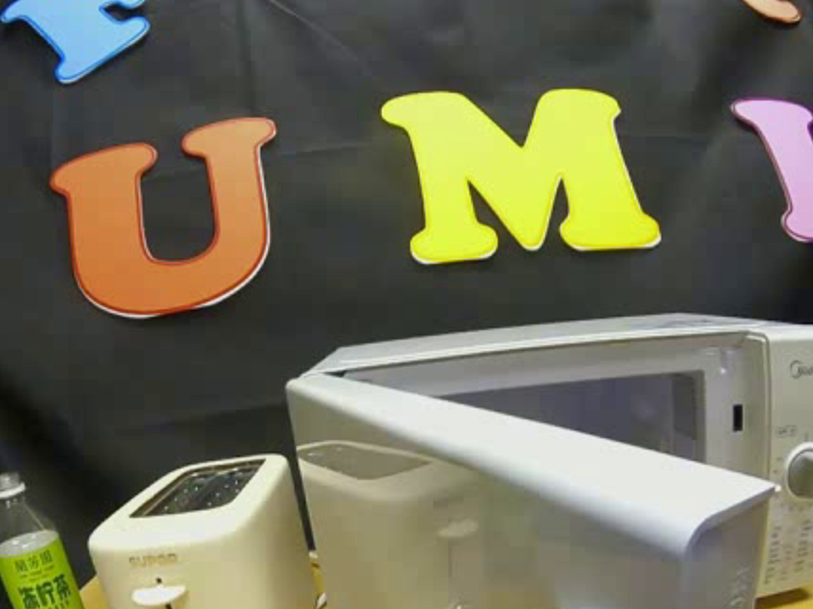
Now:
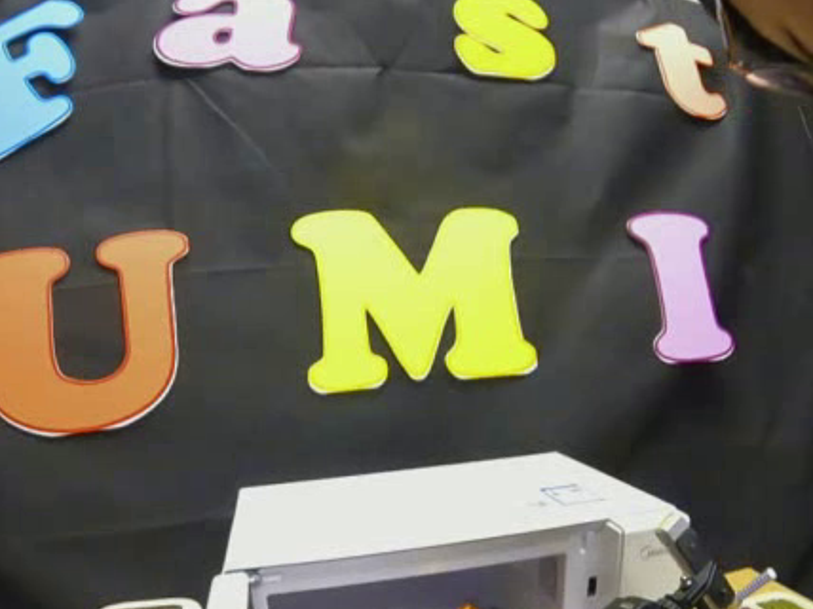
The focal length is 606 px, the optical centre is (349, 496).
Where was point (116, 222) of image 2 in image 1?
[201, 117]
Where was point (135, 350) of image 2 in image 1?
[226, 228]
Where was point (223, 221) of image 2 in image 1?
[309, 108]
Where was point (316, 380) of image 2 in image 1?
[419, 250]
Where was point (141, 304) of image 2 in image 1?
[230, 186]
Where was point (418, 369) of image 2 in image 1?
[531, 239]
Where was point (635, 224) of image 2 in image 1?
[740, 108]
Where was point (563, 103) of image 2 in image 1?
[639, 2]
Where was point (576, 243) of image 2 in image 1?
[682, 124]
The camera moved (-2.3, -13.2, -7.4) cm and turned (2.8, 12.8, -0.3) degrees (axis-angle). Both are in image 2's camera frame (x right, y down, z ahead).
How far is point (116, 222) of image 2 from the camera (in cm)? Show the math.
Match in image 1: (201, 117)
Lens distortion: too large to triangulate
Depth by eye ~ 67.4 cm
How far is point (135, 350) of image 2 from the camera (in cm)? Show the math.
Match in image 1: (226, 228)
Lens distortion: too large to triangulate
Depth by eye ~ 71.3 cm
